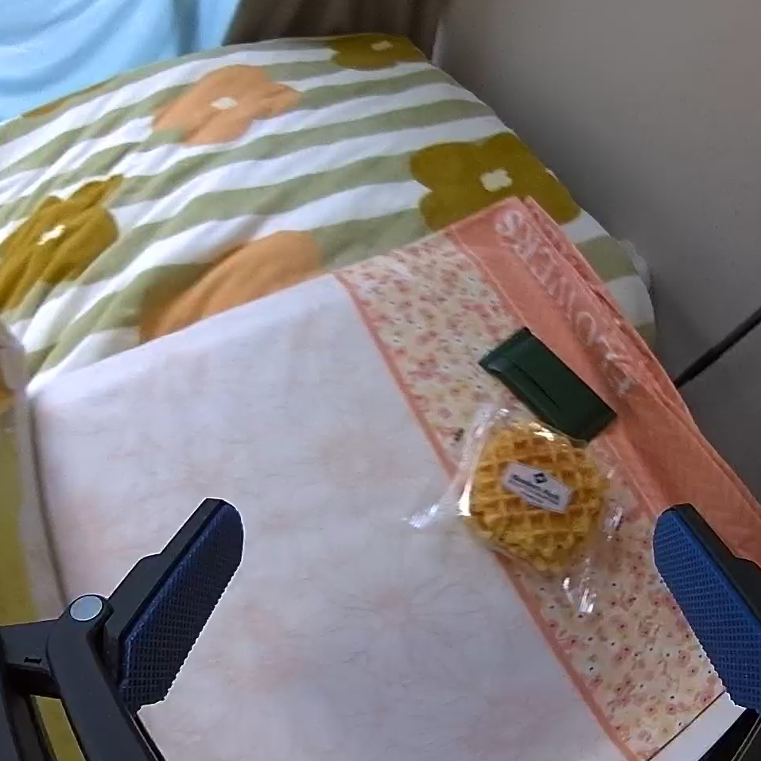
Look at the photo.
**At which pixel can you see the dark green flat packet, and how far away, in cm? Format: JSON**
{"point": [546, 383], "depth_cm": 34.0}

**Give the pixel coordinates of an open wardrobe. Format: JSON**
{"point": null}

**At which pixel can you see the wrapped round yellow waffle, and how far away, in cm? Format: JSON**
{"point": [534, 497], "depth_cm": 27.2}

